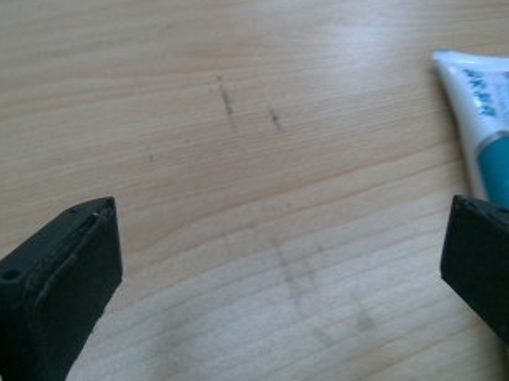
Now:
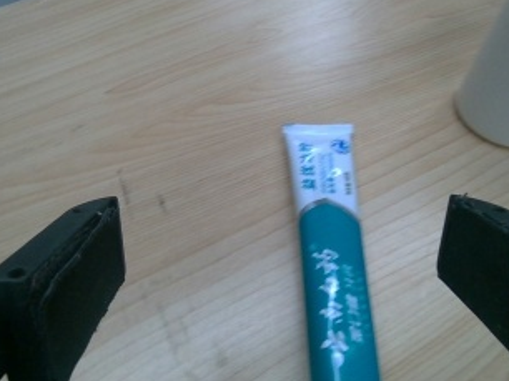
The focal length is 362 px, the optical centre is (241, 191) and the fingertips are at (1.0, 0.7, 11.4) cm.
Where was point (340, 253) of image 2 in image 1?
out of view
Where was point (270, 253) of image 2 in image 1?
[424, 195]
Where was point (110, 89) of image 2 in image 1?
out of view
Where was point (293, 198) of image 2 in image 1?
[459, 131]
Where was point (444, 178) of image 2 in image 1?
out of view
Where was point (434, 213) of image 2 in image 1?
out of view
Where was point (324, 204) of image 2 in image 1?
out of view
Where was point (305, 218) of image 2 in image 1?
[487, 152]
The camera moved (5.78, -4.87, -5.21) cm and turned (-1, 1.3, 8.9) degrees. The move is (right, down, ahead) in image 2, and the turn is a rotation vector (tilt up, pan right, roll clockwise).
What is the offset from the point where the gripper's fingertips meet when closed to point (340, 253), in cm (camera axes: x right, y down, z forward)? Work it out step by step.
Match in image 1: out of view, so can't triangulate
Estimated depth ≈ 18.2 cm
Right of the camera = (x − centre x) × depth / focal length = (340 − 241) × 18.2 / 362 = 5.0 cm
Down from the camera = (y − centre y) × depth / focal length = (253 − 191) × 18.2 / 362 = 3.1 cm
From the fingertips = (right, down, depth) − fingertips = (5.0, 3.1, 18.2) − (1.0, 0.7, 11.4) = (4.0, 2.4, 6.8) cm
Between the fingers? no
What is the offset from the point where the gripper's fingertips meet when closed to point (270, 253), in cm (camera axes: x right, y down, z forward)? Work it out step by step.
Match in image 1: (424, 195)
Lens distortion: small
Corrected for the turn = (424, 195) rotated by (1, -1.3, -8.9) degrees = (412, 161)
Disparity in x = 412 − 270 = 142 px
Pixels from centre = 412 − 241 = 171 px
Depth = (focal length × move right − pixels from centre × move ahead) / disparity = (362 × 5.78 − 171 × (-5.21)) / 142 = (2092.36 − (-890.91)) / 142 = 2983.27 / 142 = 21.0 cm
Right of the camera = (x − centre x) × depth / focal length = (270 − 241) × 21.0 / 362 = 1.7 cm
Down from the camera = (y − centre y) × depth / focal length = (253 − 191) × 21.0 / 362 = 3.6 cm
From the fingertips = (right, down, depth) − fingertips = (1.7, 3.6, 21.0) − (1.0, 0.7, 11.4) = (0.7, 2.9, 9.6) cm
Between the fingers? no
